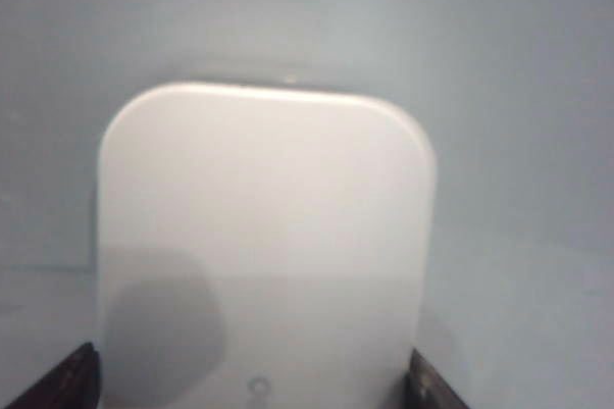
[request] Tell me the sideways distance I'd have to cover to line up with the whiteboard eraser located at (268, 255).
[reply] 0.4 centimeters to the right
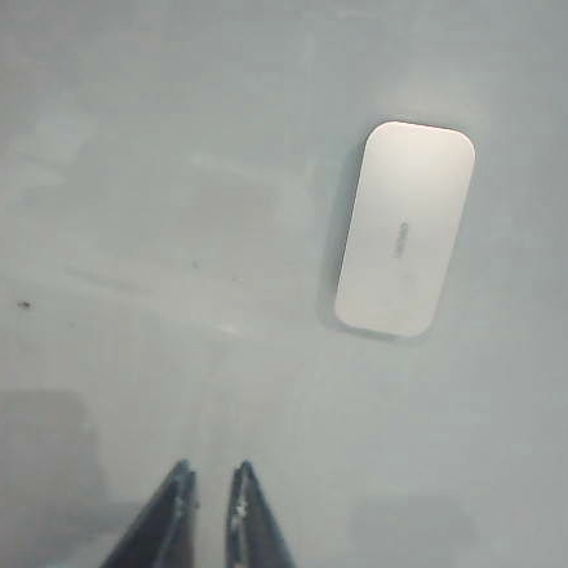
[request] Tell me the sideways distance I'd have to cover to line up with the whiteboard eraser located at (405, 227).
A. 8.5 centimeters to the left
B. 8.5 centimeters to the right
[reply] B
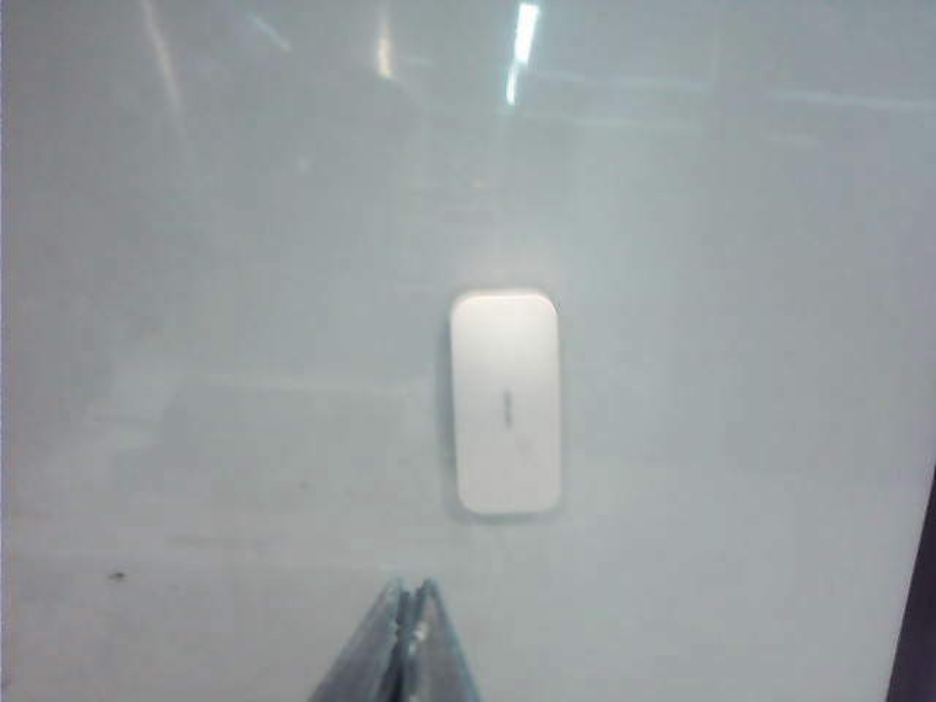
[request] Tell me the sideways distance I'd have to cover to line up with the whiteboard eraser located at (508, 402).
A. 2.2 centimeters to the left
B. 2.2 centimeters to the right
[reply] B
